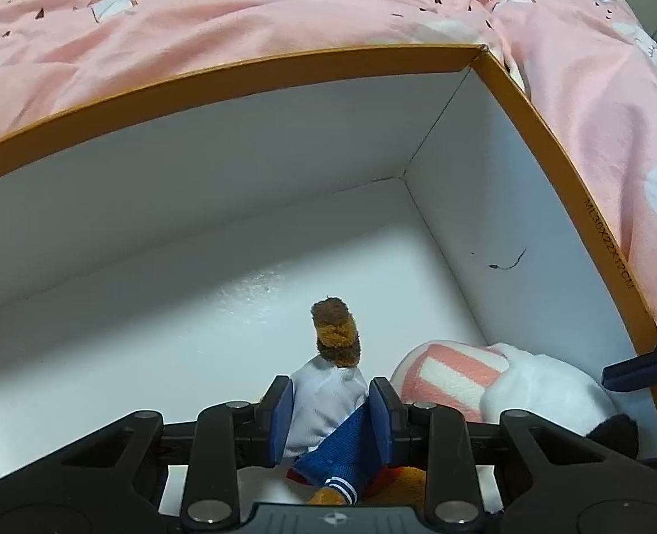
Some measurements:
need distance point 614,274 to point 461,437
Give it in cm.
11.1 centimetres
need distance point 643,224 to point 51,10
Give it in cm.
56.6 centimetres
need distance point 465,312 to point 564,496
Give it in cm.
18.5 centimetres
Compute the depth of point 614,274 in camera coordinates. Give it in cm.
14.2 centimetres
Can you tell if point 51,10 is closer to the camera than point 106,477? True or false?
False
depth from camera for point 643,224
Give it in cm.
21.9 centimetres
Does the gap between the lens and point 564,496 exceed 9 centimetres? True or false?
False
